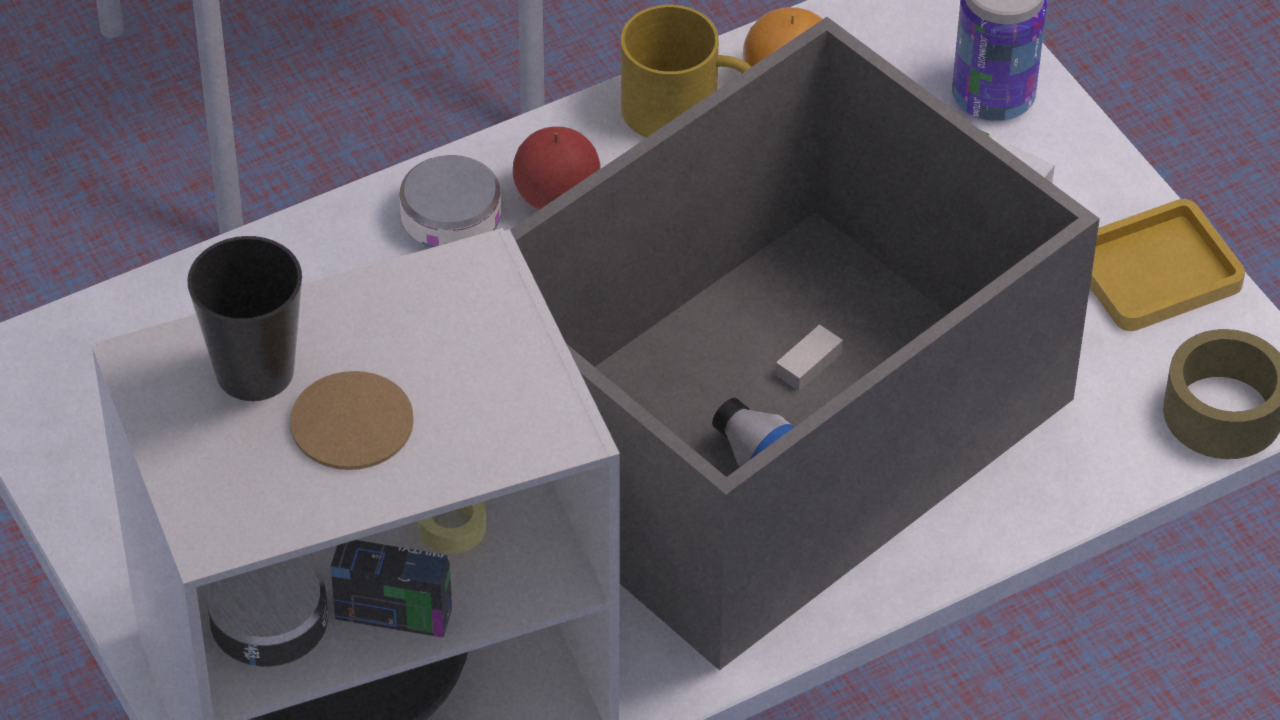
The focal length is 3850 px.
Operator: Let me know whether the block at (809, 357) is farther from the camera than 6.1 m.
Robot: No.
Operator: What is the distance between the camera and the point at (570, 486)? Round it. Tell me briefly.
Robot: The scene depth at the point at (570, 486) is 2.8 m.
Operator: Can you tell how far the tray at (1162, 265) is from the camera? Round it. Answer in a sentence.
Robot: The distance between the lens and the tray at (1162, 265) is 3.2 m.
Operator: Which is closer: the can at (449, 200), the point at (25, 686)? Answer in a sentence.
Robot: In this photo, of the can at (449, 200) and the point at (25, 686), the one closer to the camera is the can at (449, 200).
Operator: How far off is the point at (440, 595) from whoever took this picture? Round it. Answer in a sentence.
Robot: The point at (440, 595) appears at a camera distance of 2.7 m.
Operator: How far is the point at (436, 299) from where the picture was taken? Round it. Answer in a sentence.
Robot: The z-distance from the camera to the point at (436, 299) is 2.8 m.
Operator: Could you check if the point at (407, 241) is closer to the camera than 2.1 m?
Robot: No.
